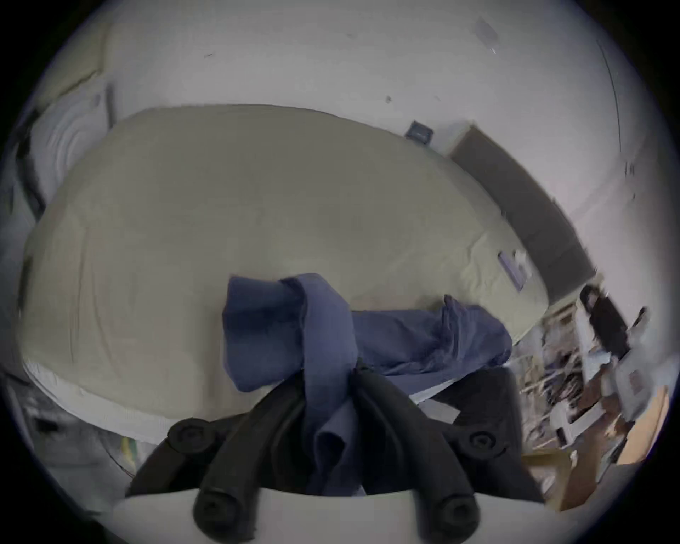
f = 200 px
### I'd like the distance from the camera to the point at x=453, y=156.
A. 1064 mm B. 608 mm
A. 1064 mm

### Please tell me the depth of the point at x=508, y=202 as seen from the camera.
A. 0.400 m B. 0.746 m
B. 0.746 m

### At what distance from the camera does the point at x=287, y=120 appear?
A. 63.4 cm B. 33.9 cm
A. 63.4 cm

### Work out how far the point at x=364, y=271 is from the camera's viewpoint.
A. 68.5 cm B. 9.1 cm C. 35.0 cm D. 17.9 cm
C. 35.0 cm

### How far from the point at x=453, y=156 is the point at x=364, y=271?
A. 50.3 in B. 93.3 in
A. 50.3 in

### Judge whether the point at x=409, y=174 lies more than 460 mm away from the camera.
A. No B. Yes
B. Yes

